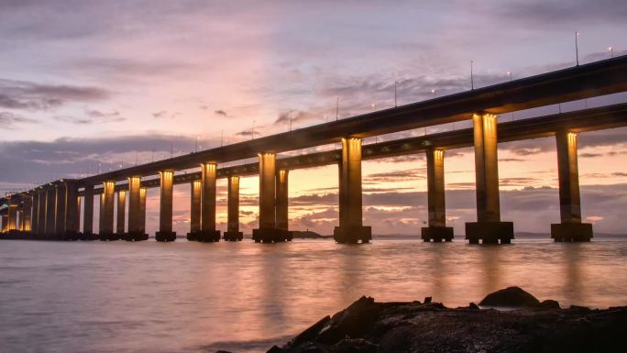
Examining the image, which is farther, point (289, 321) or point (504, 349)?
point (289, 321)

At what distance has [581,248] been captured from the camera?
61531mm

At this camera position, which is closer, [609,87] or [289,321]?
[289,321]

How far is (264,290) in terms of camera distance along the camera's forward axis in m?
21.5

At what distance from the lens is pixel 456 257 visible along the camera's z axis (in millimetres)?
45125

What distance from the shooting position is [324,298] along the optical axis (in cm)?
1862

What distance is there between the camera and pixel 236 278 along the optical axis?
27422 mm

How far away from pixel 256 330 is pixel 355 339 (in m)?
4.03

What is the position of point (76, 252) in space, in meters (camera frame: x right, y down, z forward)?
(-29.58, 9.50, 73.31)

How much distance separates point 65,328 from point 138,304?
14.0 feet

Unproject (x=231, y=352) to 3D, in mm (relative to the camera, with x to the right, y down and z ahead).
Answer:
(-1459, 3130, 10445)

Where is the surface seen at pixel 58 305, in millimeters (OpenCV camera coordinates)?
(-7886, 3993, 18141)

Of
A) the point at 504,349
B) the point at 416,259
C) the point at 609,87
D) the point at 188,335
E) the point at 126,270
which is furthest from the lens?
the point at 609,87

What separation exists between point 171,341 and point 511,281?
16.0m

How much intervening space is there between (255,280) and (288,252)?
117ft

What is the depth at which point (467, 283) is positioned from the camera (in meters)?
22.3

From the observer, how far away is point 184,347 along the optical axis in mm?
11305

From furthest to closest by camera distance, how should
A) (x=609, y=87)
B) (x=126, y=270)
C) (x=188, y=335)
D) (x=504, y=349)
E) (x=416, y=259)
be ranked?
(x=609, y=87), (x=416, y=259), (x=126, y=270), (x=188, y=335), (x=504, y=349)

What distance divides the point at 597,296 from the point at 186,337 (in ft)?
41.4

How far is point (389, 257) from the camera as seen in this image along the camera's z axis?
47.2 m

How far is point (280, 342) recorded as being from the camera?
11766mm

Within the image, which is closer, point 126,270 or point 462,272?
point 462,272

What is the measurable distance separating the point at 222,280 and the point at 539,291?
531 inches
